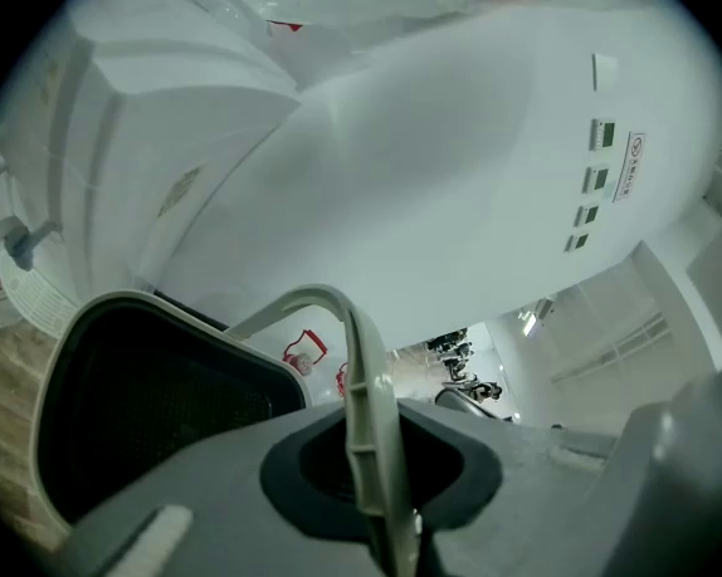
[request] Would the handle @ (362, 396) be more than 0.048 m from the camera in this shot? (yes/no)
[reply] Yes
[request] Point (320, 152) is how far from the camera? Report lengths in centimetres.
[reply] Around 28.2 cm.
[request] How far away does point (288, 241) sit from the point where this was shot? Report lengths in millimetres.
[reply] I'd say 414 mm.
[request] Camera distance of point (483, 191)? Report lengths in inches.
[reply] I'd estimate 13.6 in.
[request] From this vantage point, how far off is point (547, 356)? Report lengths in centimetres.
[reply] Somewhere near 346.2 cm.
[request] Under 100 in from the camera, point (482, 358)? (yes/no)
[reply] No
